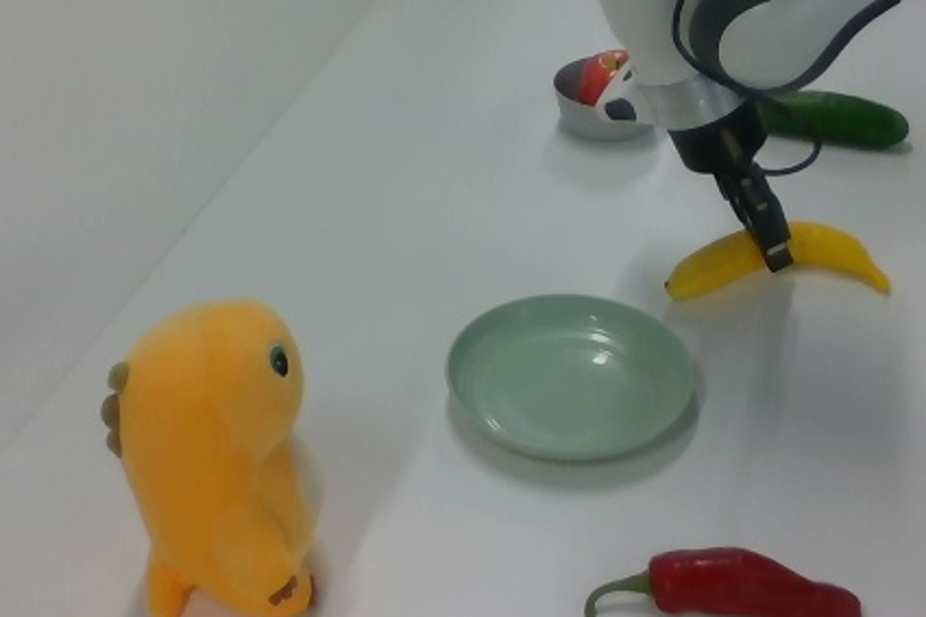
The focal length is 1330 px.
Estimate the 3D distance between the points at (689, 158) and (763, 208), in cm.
7.4
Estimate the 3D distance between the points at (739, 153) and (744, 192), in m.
0.036
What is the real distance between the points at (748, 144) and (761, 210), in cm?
5.5
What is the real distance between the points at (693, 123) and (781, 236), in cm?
13.6
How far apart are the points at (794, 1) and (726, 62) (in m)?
0.062
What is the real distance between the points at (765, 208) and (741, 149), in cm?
5.2
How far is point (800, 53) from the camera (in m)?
0.916
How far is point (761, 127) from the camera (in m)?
1.103
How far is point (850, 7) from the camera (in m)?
0.897
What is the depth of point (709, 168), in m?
1.112
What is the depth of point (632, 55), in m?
1.067
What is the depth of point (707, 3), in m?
0.932
